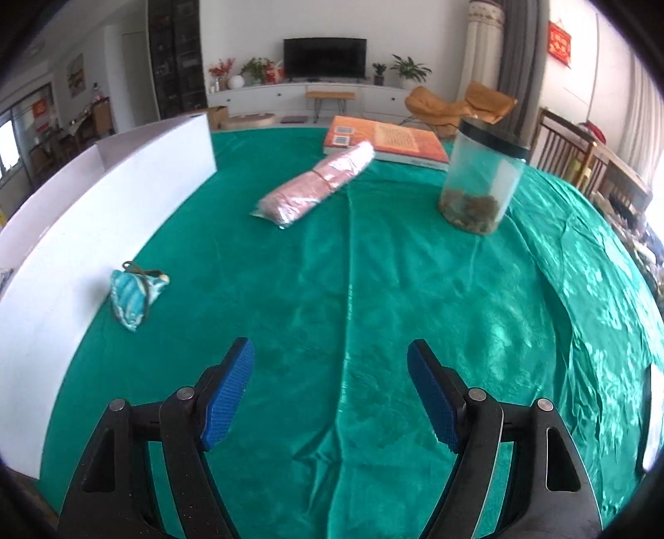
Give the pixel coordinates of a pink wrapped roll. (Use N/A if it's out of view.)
column 316, row 187

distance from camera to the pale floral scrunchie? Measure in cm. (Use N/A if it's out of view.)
N/A

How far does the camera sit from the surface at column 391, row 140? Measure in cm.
36.4 cm or so.

